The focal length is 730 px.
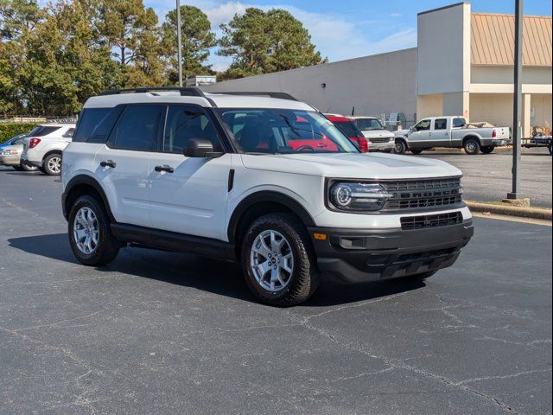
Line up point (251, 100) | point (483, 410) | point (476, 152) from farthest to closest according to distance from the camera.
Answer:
point (476, 152), point (251, 100), point (483, 410)

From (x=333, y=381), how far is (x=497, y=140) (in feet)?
96.7

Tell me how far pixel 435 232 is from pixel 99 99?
446 centimetres

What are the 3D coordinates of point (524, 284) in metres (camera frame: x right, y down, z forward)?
(2.39, 0.75, 7.06)

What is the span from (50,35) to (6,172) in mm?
35130

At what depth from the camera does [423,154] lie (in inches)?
1407

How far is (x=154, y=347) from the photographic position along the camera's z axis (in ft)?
17.9

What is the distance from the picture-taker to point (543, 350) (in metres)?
5.31

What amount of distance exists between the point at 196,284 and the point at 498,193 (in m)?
10.2

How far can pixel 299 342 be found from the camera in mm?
5516

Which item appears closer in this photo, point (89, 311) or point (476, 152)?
point (89, 311)

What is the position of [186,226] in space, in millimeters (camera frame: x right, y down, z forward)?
(-890, 192, 7207)

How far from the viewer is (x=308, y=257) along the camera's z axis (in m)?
6.24

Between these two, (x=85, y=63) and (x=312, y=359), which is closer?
(x=312, y=359)

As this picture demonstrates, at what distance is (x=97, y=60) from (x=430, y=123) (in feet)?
117

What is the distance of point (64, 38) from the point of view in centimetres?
6084

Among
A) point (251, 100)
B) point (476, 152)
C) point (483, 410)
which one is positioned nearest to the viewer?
point (483, 410)

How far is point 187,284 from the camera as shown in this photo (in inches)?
299

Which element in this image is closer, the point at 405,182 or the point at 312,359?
the point at 312,359

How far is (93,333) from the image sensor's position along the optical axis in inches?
229

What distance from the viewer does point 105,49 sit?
6253 cm

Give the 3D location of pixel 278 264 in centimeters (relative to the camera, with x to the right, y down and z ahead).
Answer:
(2, 50, 648)

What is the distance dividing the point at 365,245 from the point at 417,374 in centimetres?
141
